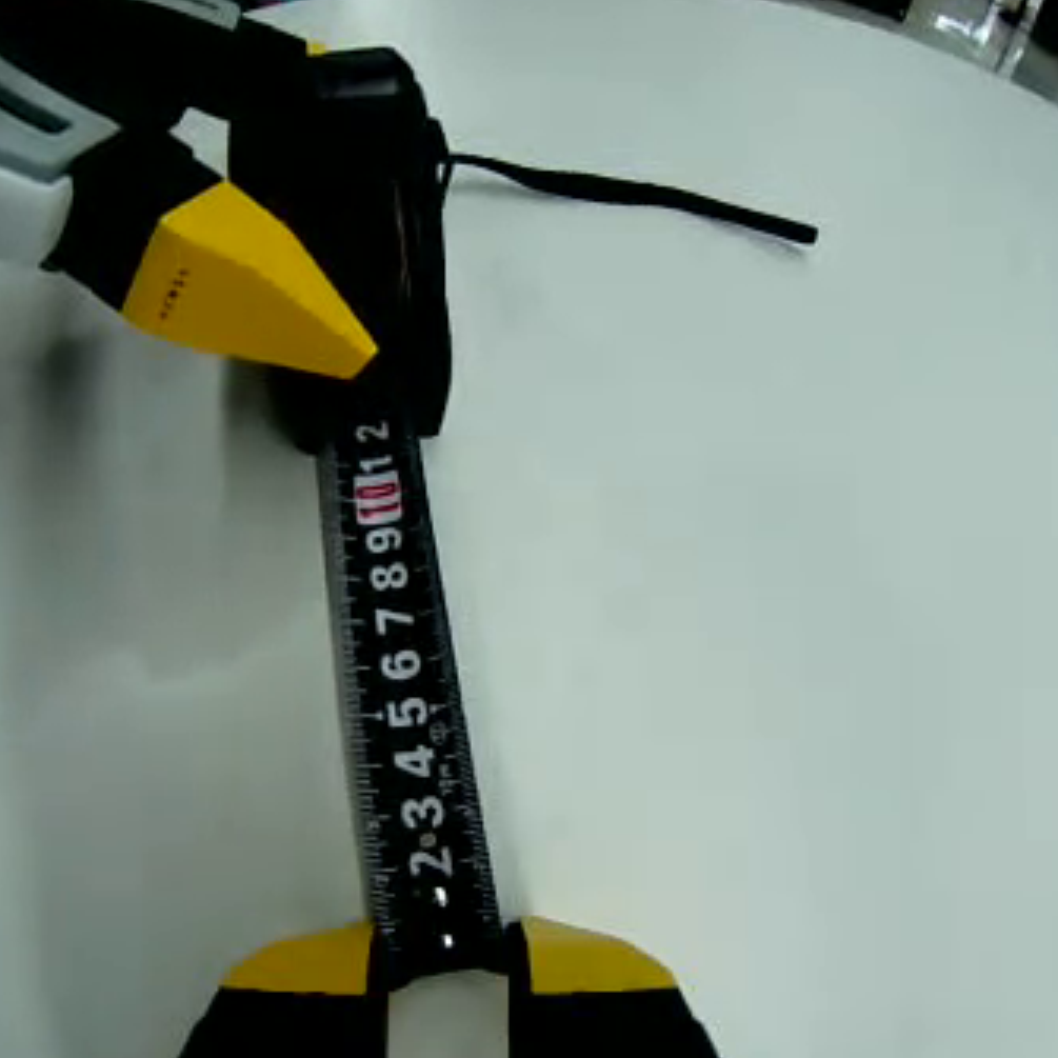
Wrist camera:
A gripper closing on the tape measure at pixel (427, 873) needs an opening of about 2 cm.
